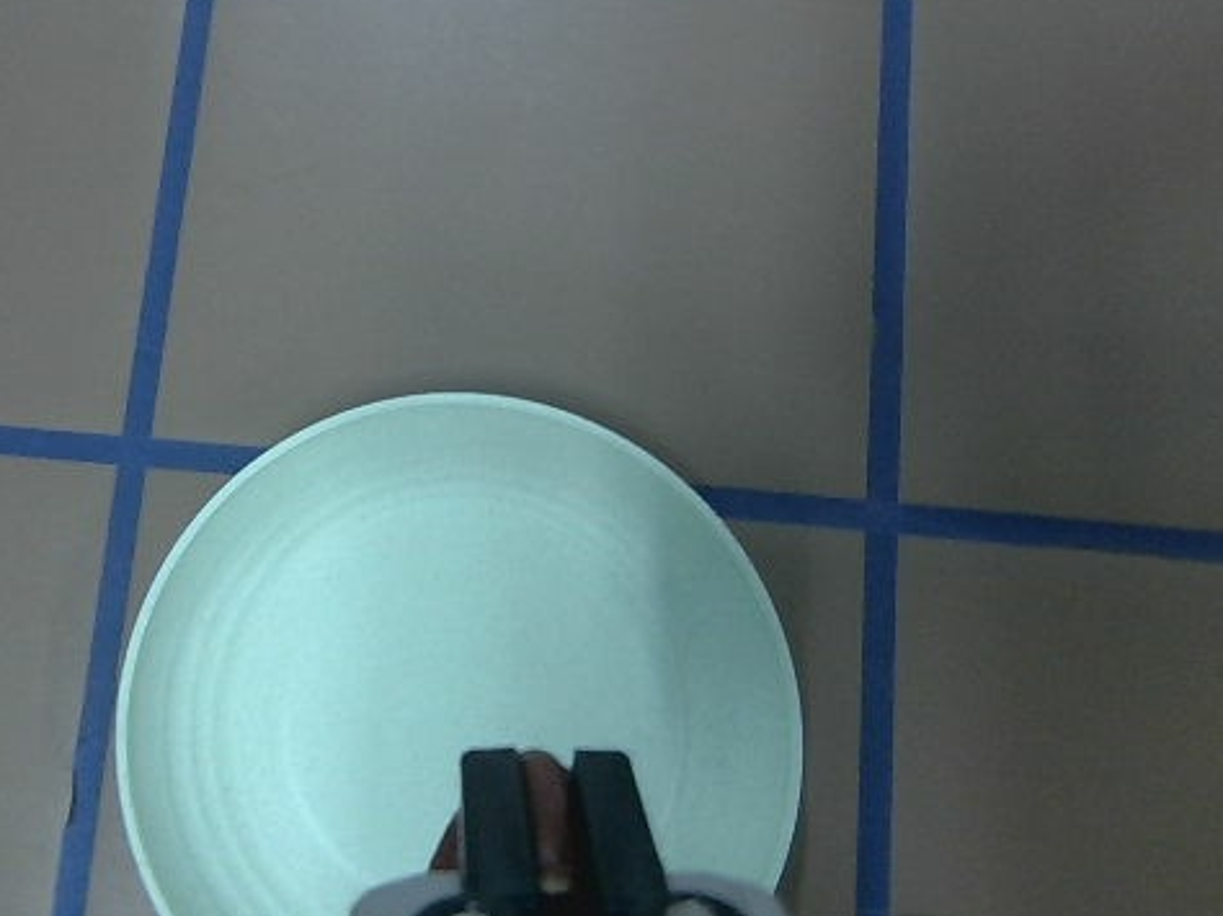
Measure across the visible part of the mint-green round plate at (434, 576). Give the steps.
Actual size ≈ 19.5 cm
Edges: (120, 721), (771, 609)
Apparent size = √((771 - 120)² + (721 - 609)²) = 661 px
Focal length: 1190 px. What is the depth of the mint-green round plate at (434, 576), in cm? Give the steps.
Depth = focal length × actual size / apparent size = 1190 × 19.5 / 661 = 35.1 cm
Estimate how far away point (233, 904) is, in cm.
35.6
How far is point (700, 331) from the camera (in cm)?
38.9
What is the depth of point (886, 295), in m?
0.39
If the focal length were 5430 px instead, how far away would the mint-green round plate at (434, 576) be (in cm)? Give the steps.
Depth = focal length × actual size / apparent size = 5430 × 19.5 / 661 = 160.2 cm
